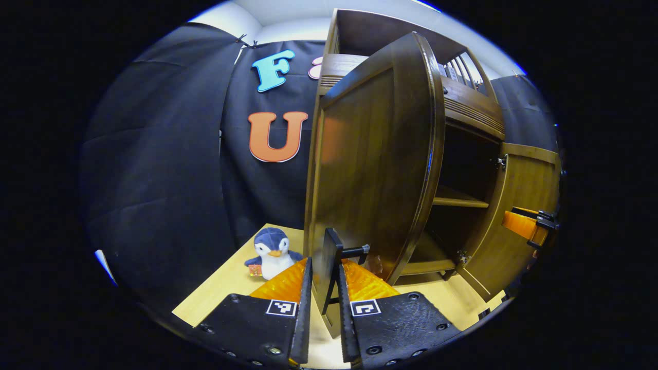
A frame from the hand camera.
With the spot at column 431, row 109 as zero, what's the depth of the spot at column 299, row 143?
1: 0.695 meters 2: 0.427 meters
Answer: 1
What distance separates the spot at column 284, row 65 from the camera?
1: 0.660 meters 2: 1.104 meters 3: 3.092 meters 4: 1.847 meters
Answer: 1
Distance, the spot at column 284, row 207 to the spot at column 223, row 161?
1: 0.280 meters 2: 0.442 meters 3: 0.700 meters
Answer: 2
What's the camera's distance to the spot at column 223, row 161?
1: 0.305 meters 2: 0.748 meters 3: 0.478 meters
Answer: 2
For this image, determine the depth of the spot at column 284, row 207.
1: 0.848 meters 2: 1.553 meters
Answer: 1
